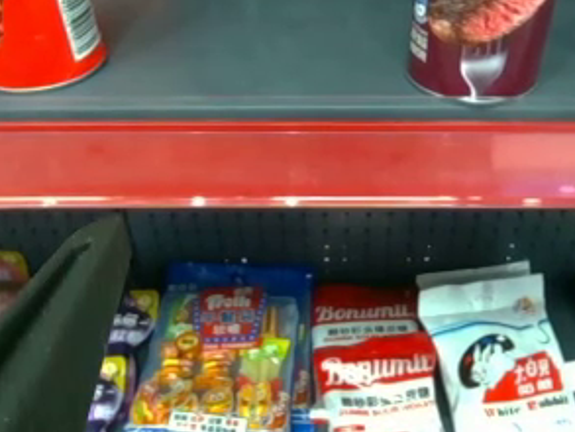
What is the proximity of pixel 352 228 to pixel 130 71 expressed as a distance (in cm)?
43.5

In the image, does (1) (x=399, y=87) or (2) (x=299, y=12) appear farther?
(2) (x=299, y=12)

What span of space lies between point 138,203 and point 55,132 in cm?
4.9

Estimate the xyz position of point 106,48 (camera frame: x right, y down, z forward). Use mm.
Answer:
(-97, -91, 370)

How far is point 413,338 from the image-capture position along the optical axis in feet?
2.14

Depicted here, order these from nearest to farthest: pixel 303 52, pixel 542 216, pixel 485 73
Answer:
pixel 485 73, pixel 303 52, pixel 542 216

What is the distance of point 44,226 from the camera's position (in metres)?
0.77

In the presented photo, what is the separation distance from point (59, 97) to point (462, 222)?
1.691 ft

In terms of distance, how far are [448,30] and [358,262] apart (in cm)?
48.9

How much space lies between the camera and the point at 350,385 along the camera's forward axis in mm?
622

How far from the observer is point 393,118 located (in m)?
0.30

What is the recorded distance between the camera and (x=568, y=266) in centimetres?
75.4

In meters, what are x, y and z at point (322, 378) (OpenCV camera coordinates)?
(0.037, 0.163, 0.633)

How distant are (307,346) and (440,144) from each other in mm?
424

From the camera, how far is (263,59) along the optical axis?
35.1 centimetres

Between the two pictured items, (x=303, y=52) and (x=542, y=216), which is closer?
(x=303, y=52)

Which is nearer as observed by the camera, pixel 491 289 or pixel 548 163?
pixel 548 163

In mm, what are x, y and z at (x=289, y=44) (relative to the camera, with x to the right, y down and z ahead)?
(2, -94, 365)

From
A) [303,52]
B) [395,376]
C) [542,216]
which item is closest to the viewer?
[303,52]

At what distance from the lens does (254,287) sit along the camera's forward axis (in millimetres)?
728

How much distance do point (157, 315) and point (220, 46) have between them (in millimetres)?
418

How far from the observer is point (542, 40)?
0.30 m

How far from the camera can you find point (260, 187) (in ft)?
1.03
